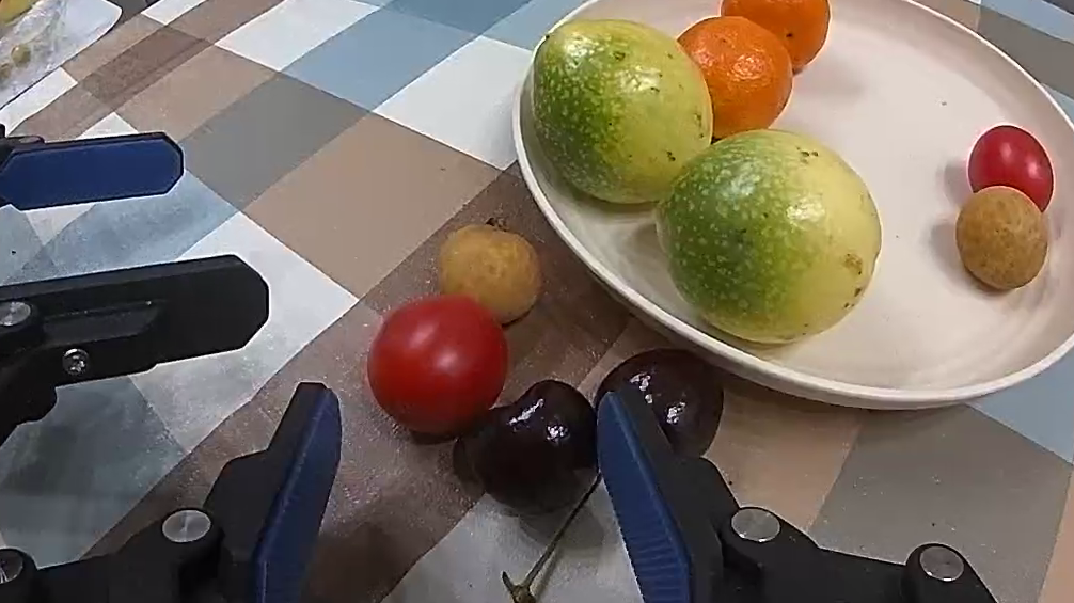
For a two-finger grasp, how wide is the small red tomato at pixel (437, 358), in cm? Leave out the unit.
3.1
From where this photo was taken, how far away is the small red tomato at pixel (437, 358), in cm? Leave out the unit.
13.3
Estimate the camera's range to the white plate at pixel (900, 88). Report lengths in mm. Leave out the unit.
205
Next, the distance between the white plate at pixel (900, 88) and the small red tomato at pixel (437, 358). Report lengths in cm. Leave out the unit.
20.4
